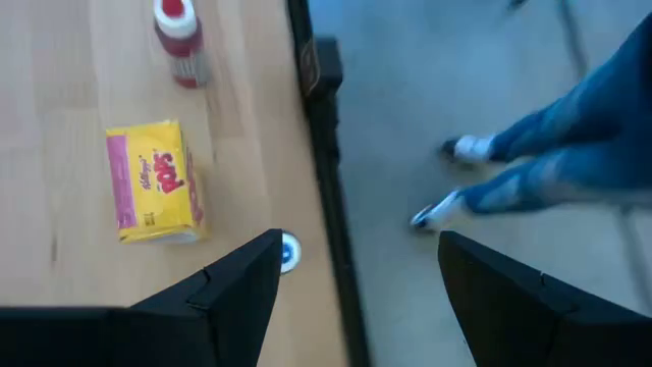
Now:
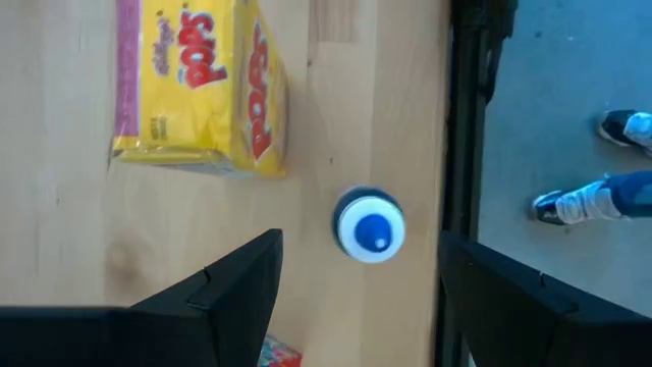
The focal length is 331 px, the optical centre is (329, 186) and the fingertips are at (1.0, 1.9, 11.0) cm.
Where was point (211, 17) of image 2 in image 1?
[171, 154]
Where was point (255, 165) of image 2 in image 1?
[199, 230]
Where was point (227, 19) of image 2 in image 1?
[179, 153]
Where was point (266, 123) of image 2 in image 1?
[198, 203]
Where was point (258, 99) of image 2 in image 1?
[192, 189]
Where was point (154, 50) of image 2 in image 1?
[140, 177]
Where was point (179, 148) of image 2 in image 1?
[163, 228]
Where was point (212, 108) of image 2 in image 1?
[179, 202]
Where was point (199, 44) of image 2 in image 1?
[166, 169]
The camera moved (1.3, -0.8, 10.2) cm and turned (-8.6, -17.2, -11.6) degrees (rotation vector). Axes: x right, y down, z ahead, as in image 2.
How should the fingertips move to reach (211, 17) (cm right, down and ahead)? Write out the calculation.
In image 1: (171, 154)
Lens distortion: small
Without the rotation = (171, 154) rotated by (8.6, 17.2, 11.6) degrees = (291, 88)
Shift in x = 291 - 211 = 80 px
Pixels from centre = 291 - 329 = -38 px
Depth = (focal length × move right - pixels from centre × move ahead) / shift = (331 × 1.3 - (-38) × 10.2) / 80 = (430.3 - (-387.6)) / 80 = 817.9 / 80 = 10.2 cm
Right of the camera = (x - centre x) × depth / focal length = (211 - 329) × 10.2 / 331 = -3.6 cm
Down from the camera = (y - centre y) × depth / focal length = (17 - 186) × 10.2 / 331 = -5.2 cm
Offset = (right, down, depth) - fingertips = (-3.6, -5.2, 10.2) - (1.0, 1.9, 11.0) = (-4.6, -7.1, -0.8) cm
Between the fingers? no
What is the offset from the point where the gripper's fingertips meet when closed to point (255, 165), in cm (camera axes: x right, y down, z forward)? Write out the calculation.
In image 1: (199, 230)
Lens distortion: small
Without the rotation = (199, 230) rotated by (8.6, 17.2, 11.6) degrees = (303, 163)
Shift in x = 303 - 255 = 48 px
Pixels from centre = 303 - 329 = -26 px
Depth = (focal length × move right - pixels from centre × move ahead) / shift = (331 × 1.3 - (-26) × 10.2) / 48 = (430.3 - (-265.2)) / 48 = 695.5 / 48 = 14.5 cm
Right of the camera = (x - centre x) × depth / focal length = (255 - 329) × 14.5 / 331 = -3.2 cm
Down from the camera = (y - centre y) × depth / focal length = (165 - 186) × 14.5 / 331 = -0.9 cm
Offset = (right, down, depth) - fingertips = (-3.2, -0.9, 14.5) - (1.0, 1.9, 11.0) = (-4.2, -2.8, 3.5) cm
Between the fingers? no
